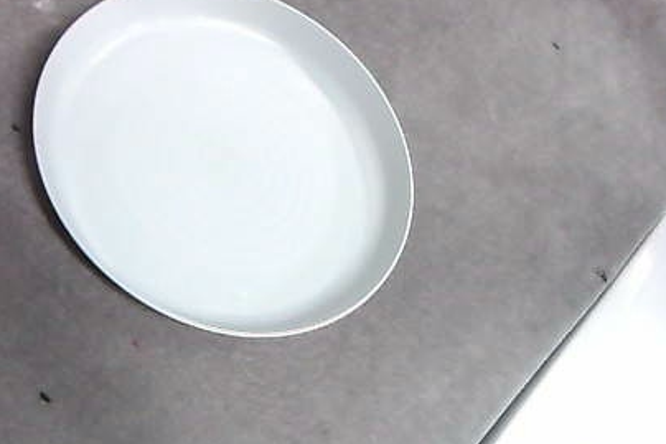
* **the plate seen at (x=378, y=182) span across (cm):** 19
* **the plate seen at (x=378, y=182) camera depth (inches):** 16
